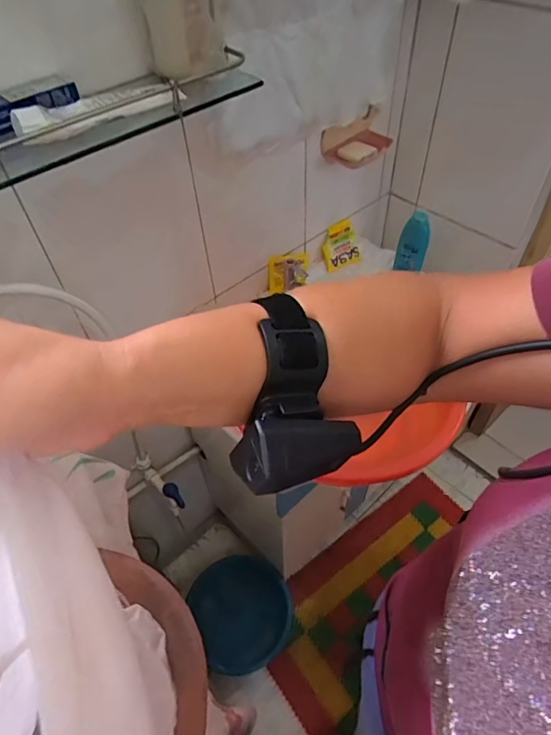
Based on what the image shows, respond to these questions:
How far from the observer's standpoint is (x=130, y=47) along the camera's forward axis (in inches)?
23.17

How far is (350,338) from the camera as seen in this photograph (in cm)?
26.4

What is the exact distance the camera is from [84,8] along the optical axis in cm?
56.2

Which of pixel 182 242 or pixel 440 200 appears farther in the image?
pixel 440 200

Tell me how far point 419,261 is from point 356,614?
0.907 meters

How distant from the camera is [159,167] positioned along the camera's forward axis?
26.87 inches

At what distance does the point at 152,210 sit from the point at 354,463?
50.0cm

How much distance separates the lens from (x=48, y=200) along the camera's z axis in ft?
2.394

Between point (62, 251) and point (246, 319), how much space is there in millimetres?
665

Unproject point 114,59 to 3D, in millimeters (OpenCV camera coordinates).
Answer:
(-207, -397, 609)

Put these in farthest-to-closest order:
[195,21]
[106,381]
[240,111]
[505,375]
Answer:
[240,111], [195,21], [505,375], [106,381]

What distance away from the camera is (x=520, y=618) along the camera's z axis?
9.71 inches

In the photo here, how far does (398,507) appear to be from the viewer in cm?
145.0

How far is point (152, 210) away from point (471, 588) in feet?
2.241

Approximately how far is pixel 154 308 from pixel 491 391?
0.711 metres

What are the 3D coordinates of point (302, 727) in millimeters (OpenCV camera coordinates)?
(63, 845, 1111)

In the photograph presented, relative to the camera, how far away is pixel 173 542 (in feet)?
4.415

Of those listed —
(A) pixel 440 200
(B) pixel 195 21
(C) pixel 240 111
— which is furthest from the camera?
(A) pixel 440 200

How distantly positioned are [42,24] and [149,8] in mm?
167

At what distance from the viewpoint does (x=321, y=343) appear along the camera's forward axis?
253 mm

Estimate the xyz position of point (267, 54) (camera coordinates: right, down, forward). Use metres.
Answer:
(-0.011, -0.461, 0.698)

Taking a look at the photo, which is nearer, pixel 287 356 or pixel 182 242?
pixel 287 356

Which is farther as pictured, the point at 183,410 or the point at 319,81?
the point at 319,81
